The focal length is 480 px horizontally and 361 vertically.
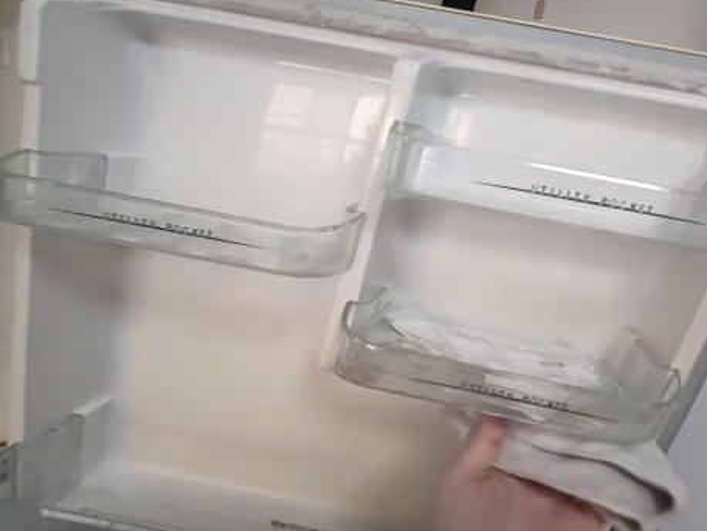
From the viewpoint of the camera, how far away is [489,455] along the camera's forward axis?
0.265 meters

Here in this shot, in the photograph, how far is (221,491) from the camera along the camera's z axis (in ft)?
1.497

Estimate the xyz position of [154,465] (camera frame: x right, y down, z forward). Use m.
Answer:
(-0.163, 0.226, 0.479)

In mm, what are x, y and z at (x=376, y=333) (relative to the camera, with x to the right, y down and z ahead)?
(17, 56, 314)

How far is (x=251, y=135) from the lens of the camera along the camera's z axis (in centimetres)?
36.2

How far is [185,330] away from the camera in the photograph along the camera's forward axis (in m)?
0.428

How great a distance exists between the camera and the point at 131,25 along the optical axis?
13.34 inches

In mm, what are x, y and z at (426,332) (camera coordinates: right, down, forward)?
(53, 61, 336)

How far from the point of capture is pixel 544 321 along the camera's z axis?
13.33 inches

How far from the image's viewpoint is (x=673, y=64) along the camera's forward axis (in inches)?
9.43

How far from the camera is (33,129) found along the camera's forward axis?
0.315 m

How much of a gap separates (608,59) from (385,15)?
13.9 centimetres

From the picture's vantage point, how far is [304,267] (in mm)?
284
